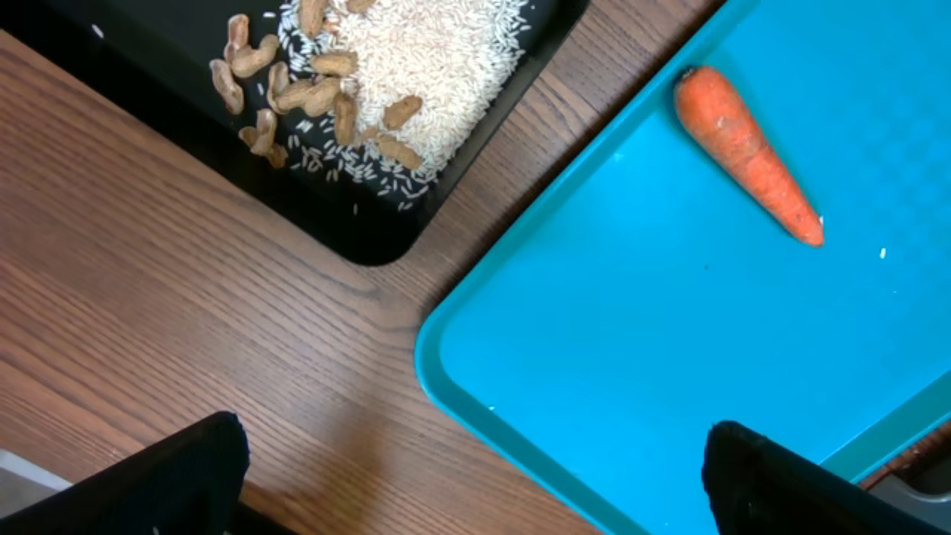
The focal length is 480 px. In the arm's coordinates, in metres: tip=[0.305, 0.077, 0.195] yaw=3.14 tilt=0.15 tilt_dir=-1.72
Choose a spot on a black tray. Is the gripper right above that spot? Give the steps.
Black tray: at (143, 66)
Going straight down, the gripper lands at: (468, 223)
Offset right in the image ≈ -0.173 m
Offset up in the image ≈ 0.086 m
Image right, in the arm's axes = (cos(yaw), sin(yaw)) = (cos(3.14), sin(3.14)) = (-1.000, 0.002)
Image up, in the arm's axes = (-sin(yaw), cos(yaw)) = (-0.002, -1.000)
Move = offset right × image right + offset up × image up = -0.173 × (-1.000, 0.002) + 0.086 × (-0.002, -1.000) = (0.173, -0.086) m
Goal = tip + move = (0.305, 0.077) + (0.173, -0.086) = (0.478, -0.009) m
Length of the move = √(0.173² + (-0.086)²) = 0.193 m
Lined up (within 0.02 m)? 0.193 ≥ 0.02, so no
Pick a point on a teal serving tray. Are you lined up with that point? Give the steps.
Teal serving tray: at (645, 320)
Going straight down, the gripper lands at: (468, 223)
Offset right in the image ≈ 0.113 m
Offset up in the image ≈ -0.061 m
Image right, in the arm's axes = (cos(yaw), sin(yaw)) = (cos(3.14), sin(3.14)) = (-1.000, 0.002)
Image up, in the arm's axes = (-sin(yaw), cos(yaw)) = (-0.002, -1.000)
Move = offset right × image right + offset up × image up = 0.113 × (-1.000, 0.002) + (-0.061) × (-0.002, -1.000) = (-0.113, 0.061) m
Goal = tip + move = (0.305, 0.077) + (-0.113, 0.061) = (0.192, 0.138) m
Length of the move = √((-0.113)² + 0.061²) = 0.128 m
Lined up (within 0.02 m)? 0.128 ≥ 0.02, so no
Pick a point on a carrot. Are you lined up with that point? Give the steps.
Carrot: at (718, 121)
Going straight down, the gripper lands at: (468, 223)
Offset right in the image ≈ 0.126 m
Offset up in the image ≈ 0.060 m
Image right, in the arm's axes = (cos(yaw), sin(yaw)) = (cos(3.14), sin(3.14)) = (-1.000, 0.002)
Image up, in the arm's axes = (-sin(yaw), cos(yaw)) = (-0.002, -1.000)
Move = offset right × image right + offset up × image up = 0.126 × (-1.000, 0.002) + 0.060 × (-0.002, -1.000) = (-0.126, -0.060) m
Goal = tip + move = (0.305, 0.077) + (-0.126, -0.060) = (0.179, 0.017) m
Length of the move = √((-0.126)² + (-0.060)²) = 0.140 m
Lined up (within 0.02 m)? 0.140 ≥ 0.02, so no
